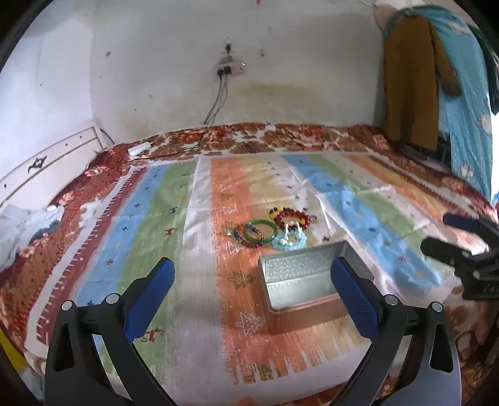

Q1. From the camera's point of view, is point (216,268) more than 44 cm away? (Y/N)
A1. N.

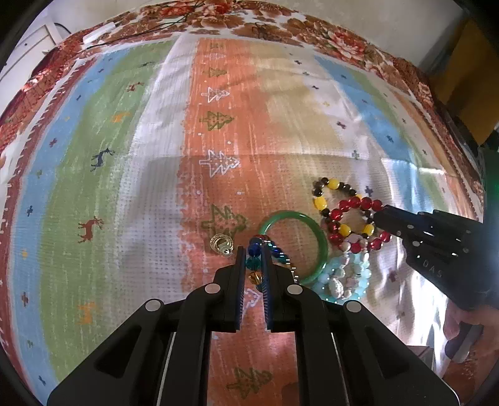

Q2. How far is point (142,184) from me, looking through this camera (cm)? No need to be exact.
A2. I'd say 17 cm.

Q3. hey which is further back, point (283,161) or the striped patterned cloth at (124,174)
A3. Point (283,161), by depth.

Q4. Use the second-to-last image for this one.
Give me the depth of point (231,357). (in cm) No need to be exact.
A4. It's 18 cm away.

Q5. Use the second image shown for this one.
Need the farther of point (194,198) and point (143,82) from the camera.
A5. My answer is point (143,82).

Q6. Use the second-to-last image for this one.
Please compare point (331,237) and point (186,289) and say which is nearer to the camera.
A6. I'd say point (186,289).

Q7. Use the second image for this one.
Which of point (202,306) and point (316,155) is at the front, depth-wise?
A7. Point (202,306) is nearer the lens.

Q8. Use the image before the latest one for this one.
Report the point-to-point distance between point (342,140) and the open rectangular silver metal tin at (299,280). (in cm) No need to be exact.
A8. I get 102 cm.

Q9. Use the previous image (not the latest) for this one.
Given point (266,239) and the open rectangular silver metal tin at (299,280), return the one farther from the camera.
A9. Point (266,239) is the more distant one.

